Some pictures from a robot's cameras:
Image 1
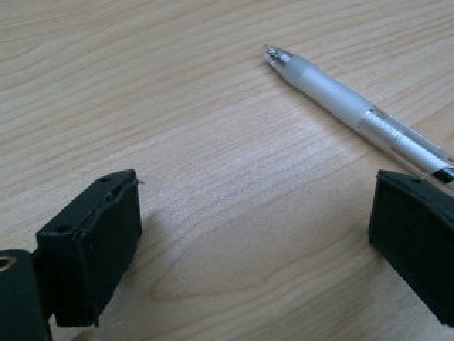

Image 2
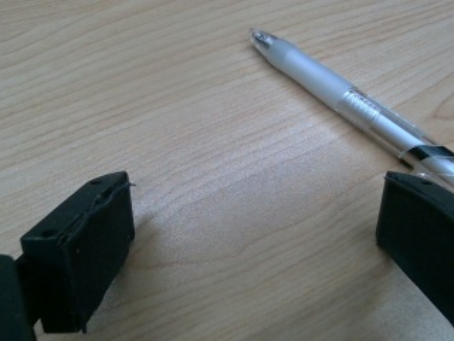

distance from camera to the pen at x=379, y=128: 0.115 m
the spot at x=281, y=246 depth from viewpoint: 0.101 m
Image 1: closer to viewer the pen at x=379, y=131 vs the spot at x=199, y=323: the spot at x=199, y=323
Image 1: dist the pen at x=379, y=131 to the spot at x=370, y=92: 0.028 m
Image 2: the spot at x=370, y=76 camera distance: 0.137 m
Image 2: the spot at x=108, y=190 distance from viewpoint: 0.078 m
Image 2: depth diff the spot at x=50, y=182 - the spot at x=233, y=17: -0.044 m
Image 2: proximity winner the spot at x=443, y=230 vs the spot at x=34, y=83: the spot at x=443, y=230
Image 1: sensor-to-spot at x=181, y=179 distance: 0.113 m
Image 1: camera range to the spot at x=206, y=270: 0.098 m
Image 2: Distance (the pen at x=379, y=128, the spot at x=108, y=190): 0.097 m
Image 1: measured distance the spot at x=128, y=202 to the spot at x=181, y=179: 0.034 m
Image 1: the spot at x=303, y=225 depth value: 0.105 m
